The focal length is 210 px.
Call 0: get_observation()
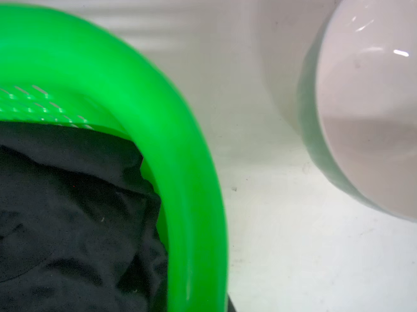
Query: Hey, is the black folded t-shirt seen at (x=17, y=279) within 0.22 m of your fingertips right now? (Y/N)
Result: Y
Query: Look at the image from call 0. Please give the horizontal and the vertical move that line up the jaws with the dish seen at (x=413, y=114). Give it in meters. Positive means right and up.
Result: +0.144, +0.057
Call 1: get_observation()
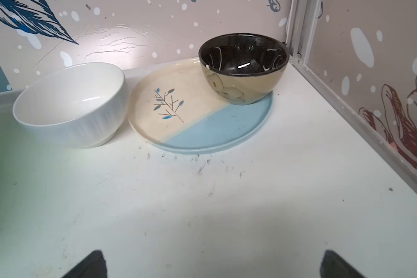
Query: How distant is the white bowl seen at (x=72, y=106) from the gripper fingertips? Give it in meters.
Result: 0.295
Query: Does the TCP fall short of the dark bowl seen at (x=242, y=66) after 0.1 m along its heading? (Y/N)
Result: Y
